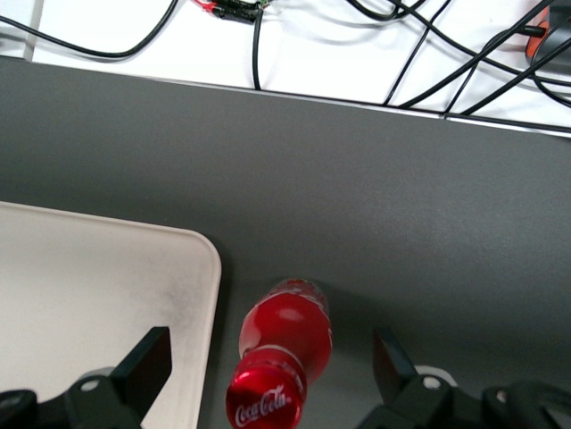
Query: Please estimate how far the cream-white rectangular tray located at (97, 296) lies from the spot at (528, 191). Tell me briefly.
Result: Around 0.390 m.
Query: Please estimate how far the spot at (543, 366) lies from the small red-capped coke bottle located at (280, 352). Tell me briefly.
Result: Around 0.271 m.
Query: Please estimate how far the spot at (521, 297) lies from the spot at (525, 390). Tell me briefly.
Result: Around 0.218 m.
Query: Please estimate how far the spot at (542, 294) lies from the spot at (177, 290). Tell me briefly.
Result: Around 0.312 m.
Query: Depth estimate for the small red-capped coke bottle located at (280, 352), please. Answer in a sentence.
Result: The camera is 0.128 m from the small red-capped coke bottle located at (280, 352).
Query: How far is the spot at (543, 366) from me, looking through this camera? Tell me briefly.
Result: About 0.280 m.
